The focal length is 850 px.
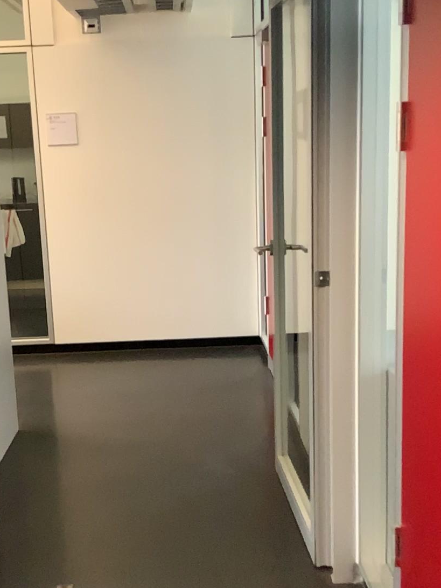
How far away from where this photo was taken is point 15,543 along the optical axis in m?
3.30

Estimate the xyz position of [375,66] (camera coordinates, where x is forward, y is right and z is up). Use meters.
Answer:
(2.57, 0.46, 0.68)

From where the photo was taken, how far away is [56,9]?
15.4 ft

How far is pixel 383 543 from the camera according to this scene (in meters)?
2.77

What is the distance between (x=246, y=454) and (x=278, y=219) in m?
1.16

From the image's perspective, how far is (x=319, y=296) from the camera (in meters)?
3.49

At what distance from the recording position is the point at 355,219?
275 centimetres

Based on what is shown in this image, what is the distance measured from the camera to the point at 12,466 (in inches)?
159

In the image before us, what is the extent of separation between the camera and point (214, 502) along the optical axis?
364cm

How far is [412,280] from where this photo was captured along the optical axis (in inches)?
84.9

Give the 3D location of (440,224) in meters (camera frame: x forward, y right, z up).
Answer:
(1.90, 0.48, 0.15)

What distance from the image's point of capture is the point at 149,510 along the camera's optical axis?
11.7 feet

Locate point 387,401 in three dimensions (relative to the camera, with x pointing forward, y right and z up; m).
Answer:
(2.65, 0.51, -0.33)
